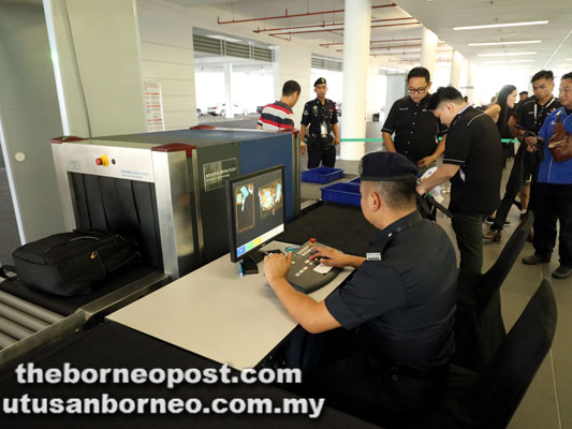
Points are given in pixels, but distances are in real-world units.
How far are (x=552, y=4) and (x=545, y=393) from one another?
23.8 feet

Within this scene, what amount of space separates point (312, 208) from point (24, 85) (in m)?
1.83

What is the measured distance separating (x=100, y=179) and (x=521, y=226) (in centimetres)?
189

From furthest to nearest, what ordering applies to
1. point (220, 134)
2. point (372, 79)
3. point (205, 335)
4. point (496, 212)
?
1. point (372, 79)
2. point (496, 212)
3. point (220, 134)
4. point (205, 335)

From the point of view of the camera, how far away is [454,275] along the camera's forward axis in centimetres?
118

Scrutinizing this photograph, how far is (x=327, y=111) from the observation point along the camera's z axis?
4713 millimetres

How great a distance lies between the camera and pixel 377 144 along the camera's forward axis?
36.4ft

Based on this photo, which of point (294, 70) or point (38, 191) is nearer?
point (38, 191)

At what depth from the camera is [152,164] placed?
1453 millimetres

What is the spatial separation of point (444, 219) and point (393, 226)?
3.62 m

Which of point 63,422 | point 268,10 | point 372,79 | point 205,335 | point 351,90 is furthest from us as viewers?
point 372,79

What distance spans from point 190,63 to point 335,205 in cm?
752

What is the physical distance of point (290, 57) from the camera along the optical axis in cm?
1256

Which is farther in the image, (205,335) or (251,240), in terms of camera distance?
(251,240)

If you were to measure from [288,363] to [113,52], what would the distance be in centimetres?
193

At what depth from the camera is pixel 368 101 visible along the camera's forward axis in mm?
17922

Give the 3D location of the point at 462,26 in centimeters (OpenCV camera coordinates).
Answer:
(404, -432, 863)

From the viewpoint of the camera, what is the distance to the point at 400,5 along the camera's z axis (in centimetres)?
655

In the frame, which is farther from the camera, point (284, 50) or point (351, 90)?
point (284, 50)

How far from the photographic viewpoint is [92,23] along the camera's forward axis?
206 centimetres

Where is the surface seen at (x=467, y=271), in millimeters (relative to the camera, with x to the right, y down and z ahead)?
(1021, 323, 2119)

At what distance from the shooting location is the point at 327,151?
4.79 meters

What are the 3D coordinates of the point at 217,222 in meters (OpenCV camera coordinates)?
(-0.31, 0.04, 1.72)
